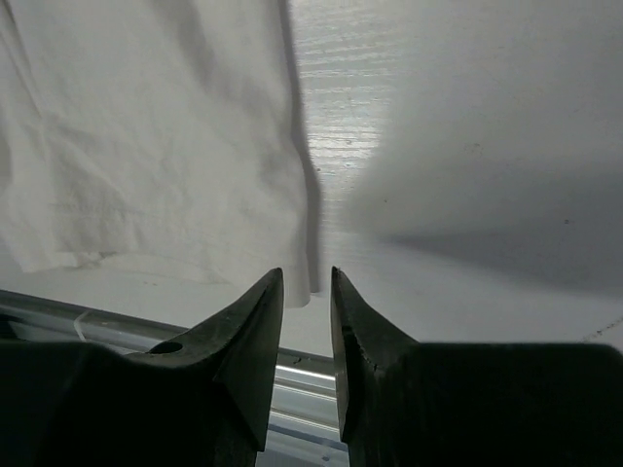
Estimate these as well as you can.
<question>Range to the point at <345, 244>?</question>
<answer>177 mm</answer>
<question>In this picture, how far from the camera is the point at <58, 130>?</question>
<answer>214 mm</answer>
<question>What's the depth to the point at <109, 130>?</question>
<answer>198 mm</answer>
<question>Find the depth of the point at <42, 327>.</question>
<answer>337 mm</answer>
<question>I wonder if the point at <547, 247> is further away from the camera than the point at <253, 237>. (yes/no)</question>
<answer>no</answer>
